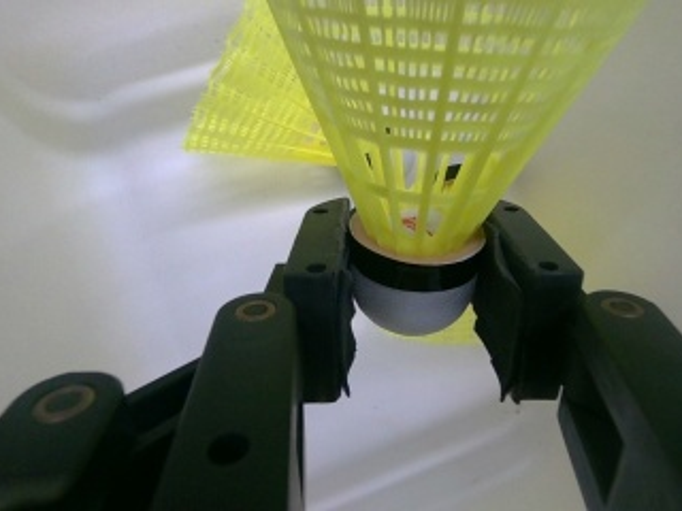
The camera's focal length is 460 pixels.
the spot at [570, 424] camera depth:
3.0 in
range the spot at [7, 392] to the spot at [35, 45]:
5.3 in
sensor-to-spot at [680, 173] distance:
8.2 in
depth to the spot at [271, 243]:
7.7 in
